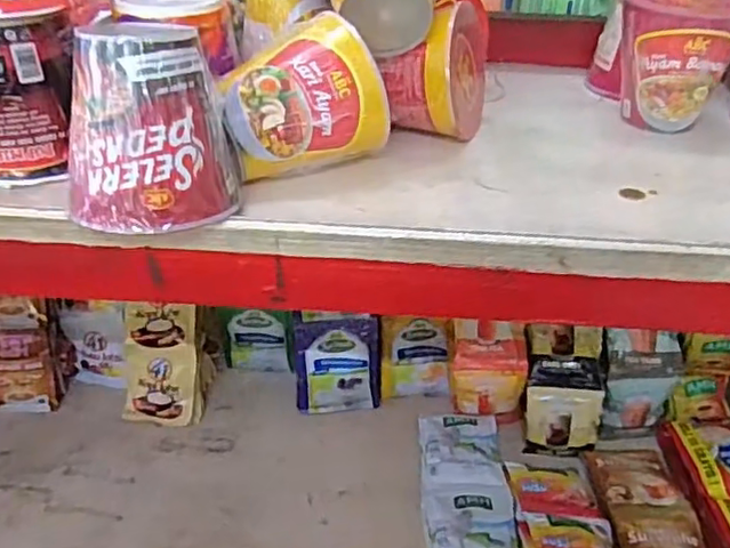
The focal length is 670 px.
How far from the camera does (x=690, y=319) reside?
17.06 inches

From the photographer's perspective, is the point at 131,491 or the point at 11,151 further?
the point at 131,491

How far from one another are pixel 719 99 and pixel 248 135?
1.531 feet

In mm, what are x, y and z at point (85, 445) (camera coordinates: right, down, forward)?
(-322, 198, 795)

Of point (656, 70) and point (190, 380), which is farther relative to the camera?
point (190, 380)

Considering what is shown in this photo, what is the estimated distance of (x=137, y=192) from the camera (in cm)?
38.9

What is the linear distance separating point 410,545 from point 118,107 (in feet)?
1.68

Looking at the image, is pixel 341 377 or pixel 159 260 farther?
pixel 341 377

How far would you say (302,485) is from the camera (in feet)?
2.48

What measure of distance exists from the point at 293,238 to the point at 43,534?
0.48 meters

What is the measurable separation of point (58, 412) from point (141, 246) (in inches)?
19.87

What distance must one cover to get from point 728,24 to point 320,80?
32.4cm

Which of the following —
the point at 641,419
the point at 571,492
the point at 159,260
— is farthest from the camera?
the point at 641,419

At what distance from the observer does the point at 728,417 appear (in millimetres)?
804

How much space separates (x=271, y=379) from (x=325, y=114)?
0.50 m

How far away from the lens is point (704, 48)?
52.5 centimetres

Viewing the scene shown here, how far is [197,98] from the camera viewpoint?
393 millimetres

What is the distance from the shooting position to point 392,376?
844 mm

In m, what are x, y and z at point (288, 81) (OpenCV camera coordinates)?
(-0.050, -0.127, 0.447)

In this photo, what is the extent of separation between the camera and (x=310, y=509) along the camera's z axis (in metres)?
0.73

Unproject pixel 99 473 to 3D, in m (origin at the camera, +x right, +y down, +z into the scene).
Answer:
(-0.292, 0.220, 0.760)

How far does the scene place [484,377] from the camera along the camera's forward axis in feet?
2.53

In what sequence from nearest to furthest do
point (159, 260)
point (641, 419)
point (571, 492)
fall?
point (159, 260) → point (571, 492) → point (641, 419)
